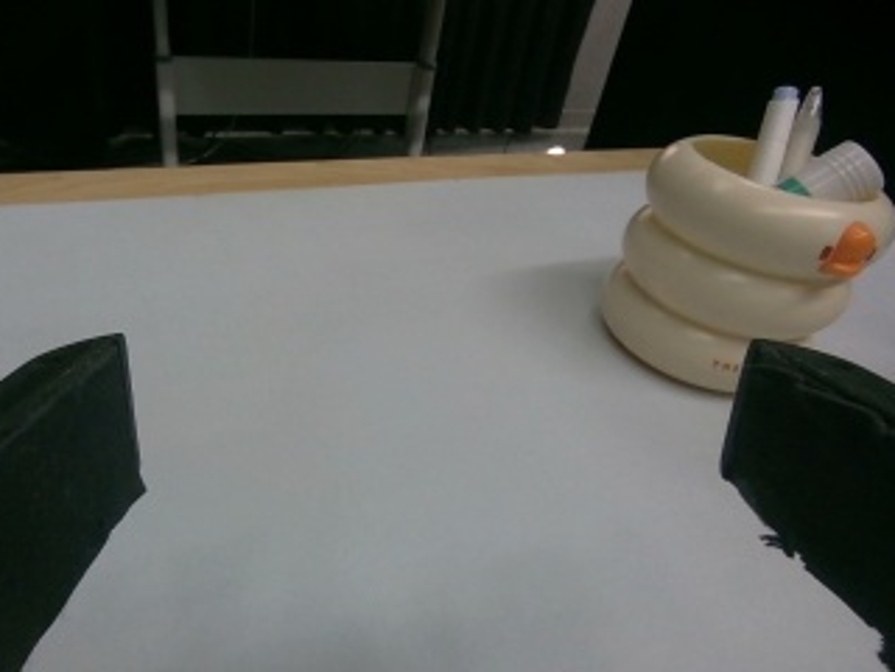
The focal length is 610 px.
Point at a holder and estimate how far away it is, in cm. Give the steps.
Position in the image: (748, 259)
Endpoints: (699, 384), (776, 189)
Size in pixels = √((776 - 699)² + (384 - 189)²) = 210 px
True size ≈ 9.2 cm
Depth = focal length × true size / size in pixels = 610 × 9.2 / 210 = 26.7 cm
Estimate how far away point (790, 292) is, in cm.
25.6
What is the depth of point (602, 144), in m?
1.537
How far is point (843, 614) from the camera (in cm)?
20.5
